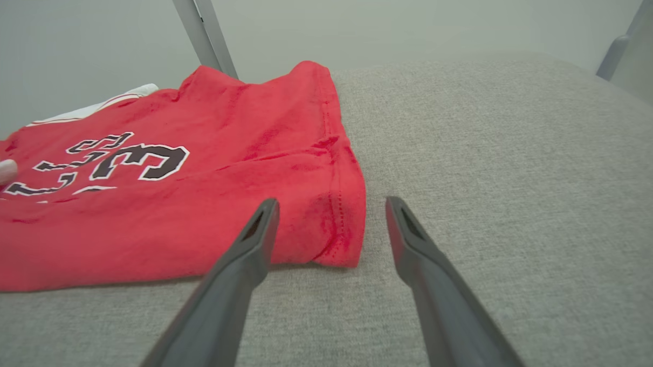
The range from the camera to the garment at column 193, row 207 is 16.4 cm.
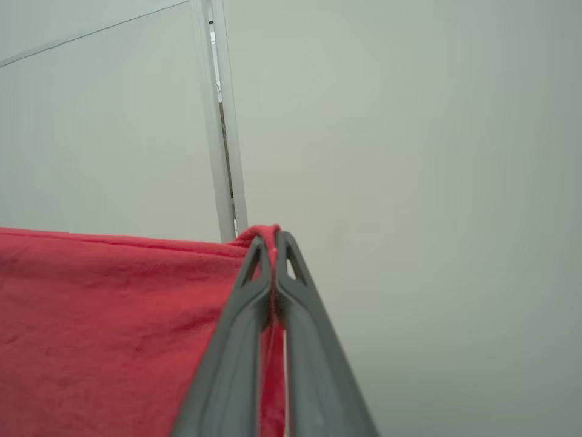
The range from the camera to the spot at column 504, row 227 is 61.7 cm.
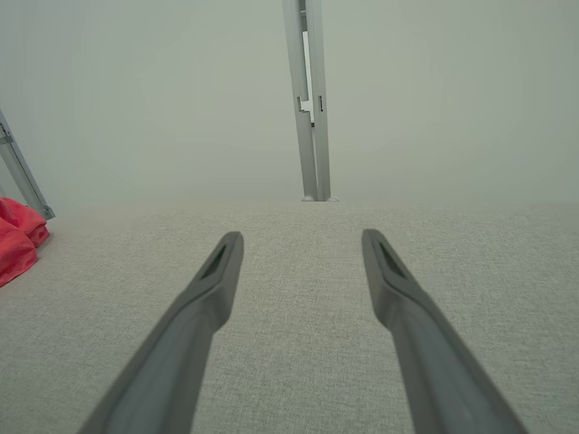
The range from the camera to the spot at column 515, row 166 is 67.2 cm.
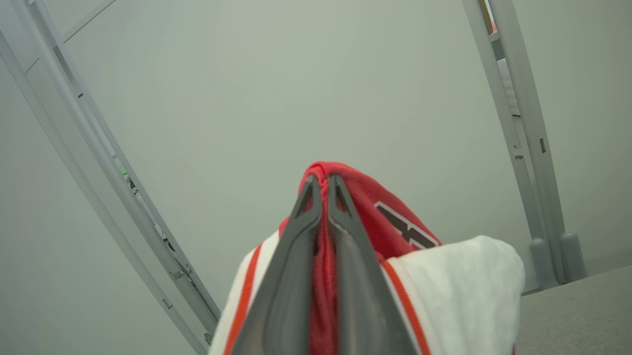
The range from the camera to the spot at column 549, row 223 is 56.9 cm.
